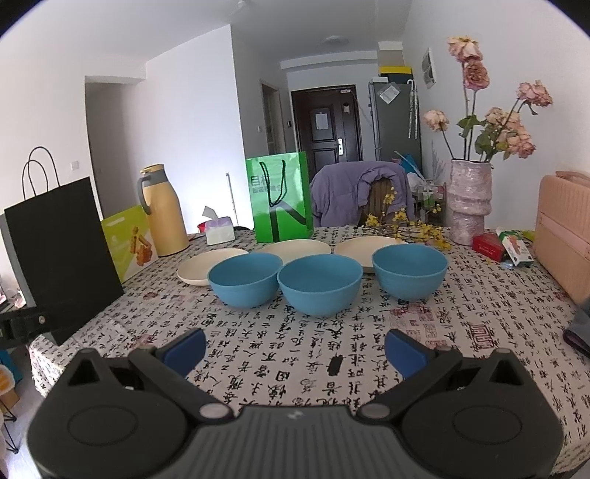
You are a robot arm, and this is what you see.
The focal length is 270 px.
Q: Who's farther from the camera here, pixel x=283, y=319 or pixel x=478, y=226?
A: pixel x=478, y=226
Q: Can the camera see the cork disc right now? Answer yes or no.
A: no
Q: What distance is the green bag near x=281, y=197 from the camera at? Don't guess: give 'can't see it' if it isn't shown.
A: about 82.7 cm
